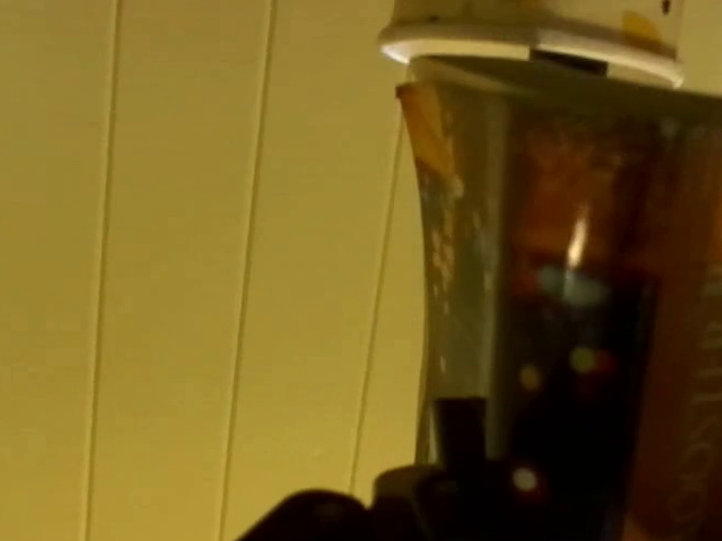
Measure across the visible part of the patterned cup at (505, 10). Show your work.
Actual size ≈ 7.4 cm
Edges: (394, 7), (678, 17)
Apparent size = sqrt((678 - 394)^2 + (17 - 7)^2) = 284 px
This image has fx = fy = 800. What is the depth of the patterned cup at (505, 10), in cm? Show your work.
Distance from the camera = focal length * actual size / apparent size = 800 * 7.4 / 284 = 20.8 cm
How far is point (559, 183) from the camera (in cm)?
11.3
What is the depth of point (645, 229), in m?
0.108
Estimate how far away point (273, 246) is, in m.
0.478
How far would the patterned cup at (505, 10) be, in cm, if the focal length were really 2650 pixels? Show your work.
Distance from the camera = focal length * actual size / apparent size = 2650 * 7.4 / 284 = 69.0 cm
